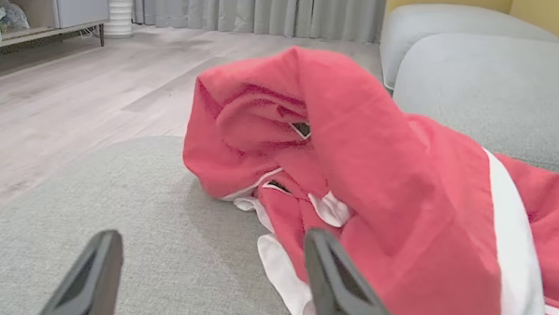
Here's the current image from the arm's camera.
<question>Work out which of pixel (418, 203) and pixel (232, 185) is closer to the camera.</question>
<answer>Pixel (418, 203)</answer>
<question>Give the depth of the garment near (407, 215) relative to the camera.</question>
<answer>0.210 m</answer>
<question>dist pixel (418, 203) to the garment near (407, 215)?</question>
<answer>0.007 m</answer>
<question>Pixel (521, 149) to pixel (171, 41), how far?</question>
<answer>2.761 m</answer>
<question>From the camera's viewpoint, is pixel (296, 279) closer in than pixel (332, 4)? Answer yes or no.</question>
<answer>Yes</answer>
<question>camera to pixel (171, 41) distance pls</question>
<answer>3.089 m</answer>
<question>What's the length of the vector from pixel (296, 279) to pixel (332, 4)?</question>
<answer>3.499 m</answer>
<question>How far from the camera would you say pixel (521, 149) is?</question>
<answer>0.646 m</answer>
